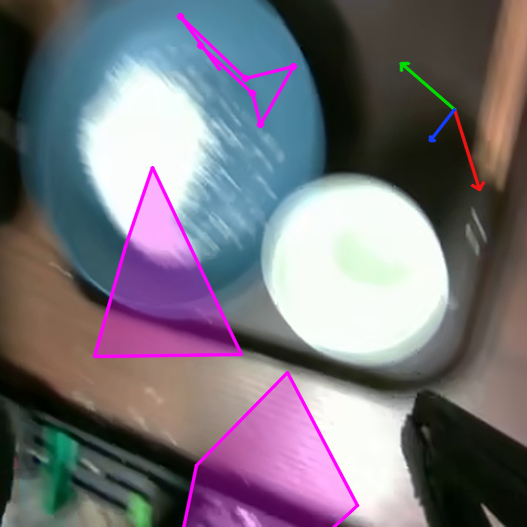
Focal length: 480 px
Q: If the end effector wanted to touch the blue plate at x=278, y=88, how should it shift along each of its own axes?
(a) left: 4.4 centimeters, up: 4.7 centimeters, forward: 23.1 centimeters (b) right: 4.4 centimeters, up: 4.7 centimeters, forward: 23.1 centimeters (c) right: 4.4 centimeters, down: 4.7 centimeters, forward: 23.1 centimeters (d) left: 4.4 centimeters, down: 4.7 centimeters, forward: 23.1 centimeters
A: b
